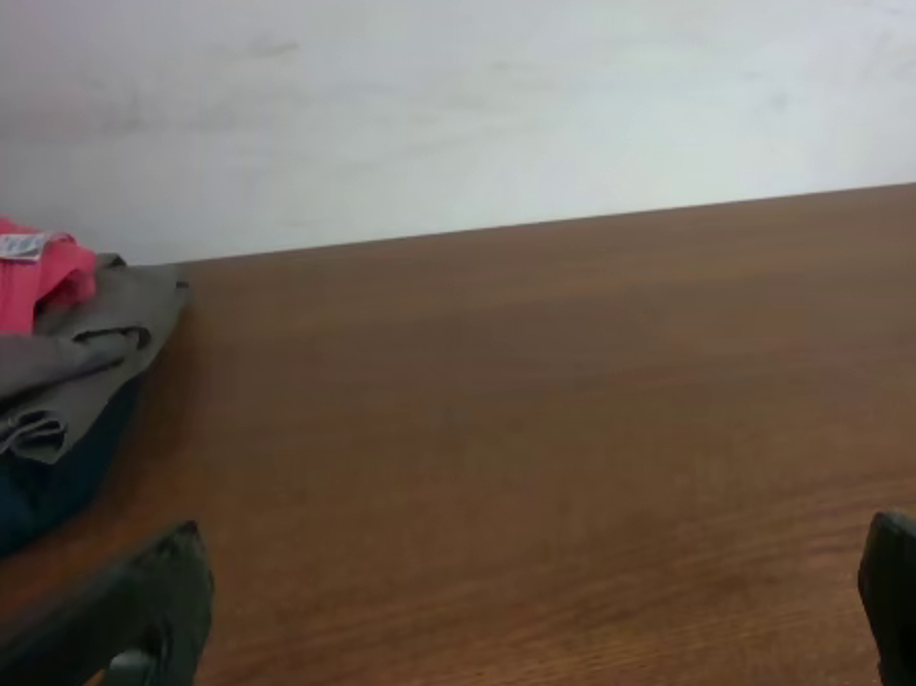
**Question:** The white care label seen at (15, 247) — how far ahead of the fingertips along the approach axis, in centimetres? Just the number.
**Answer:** 28.1

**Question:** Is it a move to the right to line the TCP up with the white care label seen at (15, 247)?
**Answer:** no

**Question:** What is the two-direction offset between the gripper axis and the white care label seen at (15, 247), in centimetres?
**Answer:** 29.6 to the left, 5.9 down

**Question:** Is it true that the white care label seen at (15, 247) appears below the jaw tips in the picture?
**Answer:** no

